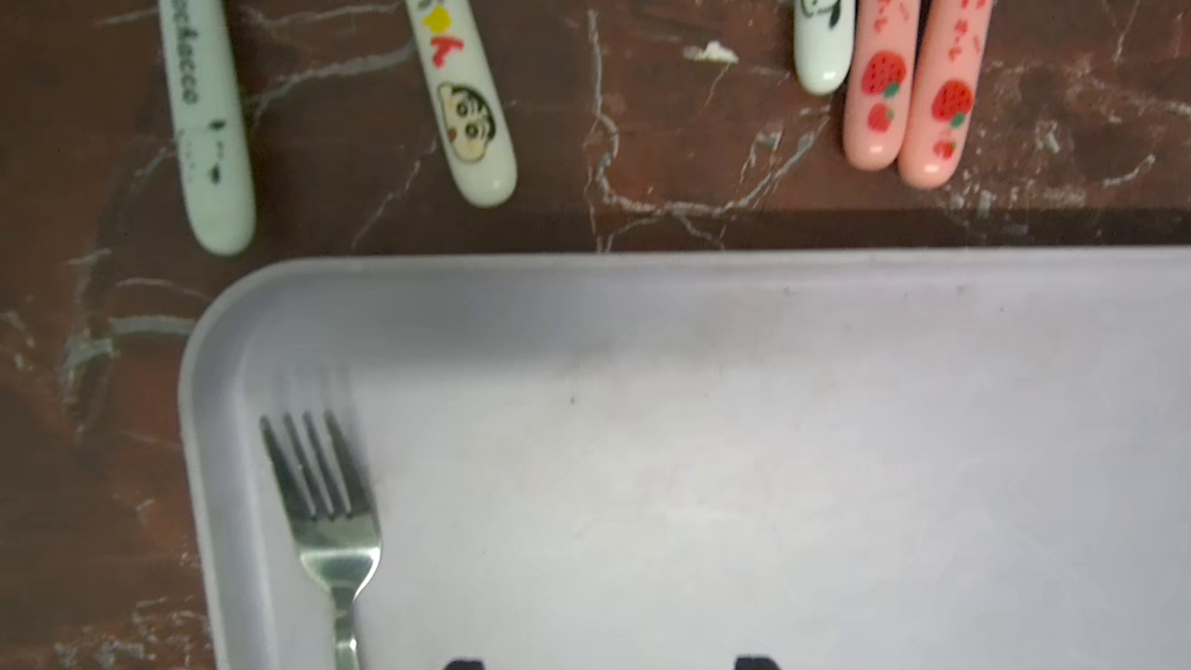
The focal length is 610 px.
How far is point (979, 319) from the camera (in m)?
0.173
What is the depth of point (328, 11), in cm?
14.9
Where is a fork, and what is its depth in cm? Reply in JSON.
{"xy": [328, 505], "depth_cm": 16.4}
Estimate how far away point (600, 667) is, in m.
0.184
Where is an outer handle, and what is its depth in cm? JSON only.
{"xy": [195, 25], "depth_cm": 13.6}
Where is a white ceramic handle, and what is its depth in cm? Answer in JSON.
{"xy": [448, 40], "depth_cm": 14.1}
